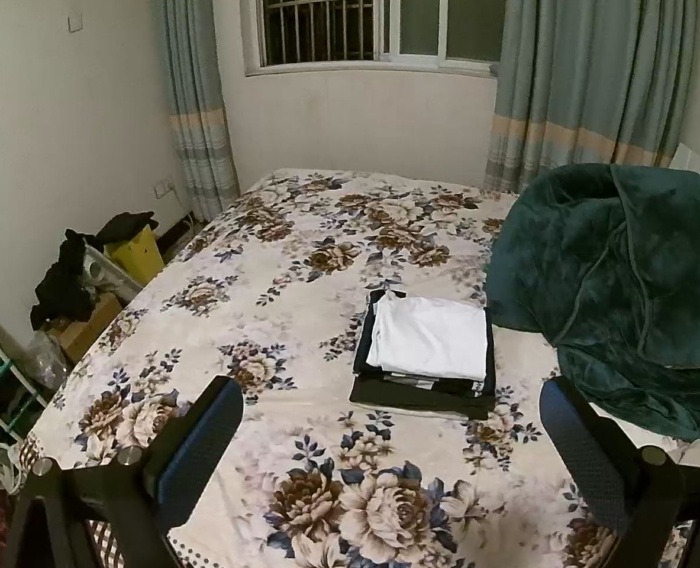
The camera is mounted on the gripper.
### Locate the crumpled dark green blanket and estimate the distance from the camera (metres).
629,284, 0.67 m

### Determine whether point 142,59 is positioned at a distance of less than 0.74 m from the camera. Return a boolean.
false

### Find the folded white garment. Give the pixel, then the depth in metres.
434,336, 0.63 m

